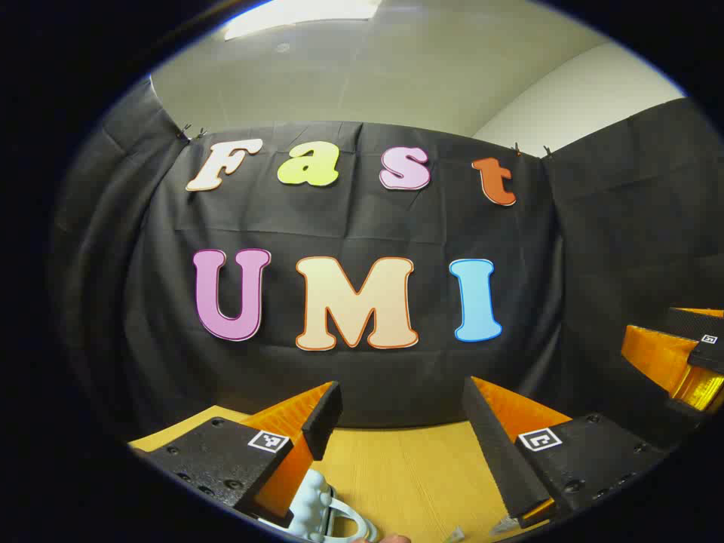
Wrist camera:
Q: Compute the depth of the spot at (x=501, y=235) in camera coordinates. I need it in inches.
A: 27.9
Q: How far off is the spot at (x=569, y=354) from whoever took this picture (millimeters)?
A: 550
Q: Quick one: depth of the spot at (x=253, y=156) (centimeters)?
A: 77.6
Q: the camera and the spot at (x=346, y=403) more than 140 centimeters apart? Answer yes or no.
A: no
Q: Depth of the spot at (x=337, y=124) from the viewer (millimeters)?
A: 859
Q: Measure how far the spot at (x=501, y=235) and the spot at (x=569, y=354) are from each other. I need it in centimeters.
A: 54.3
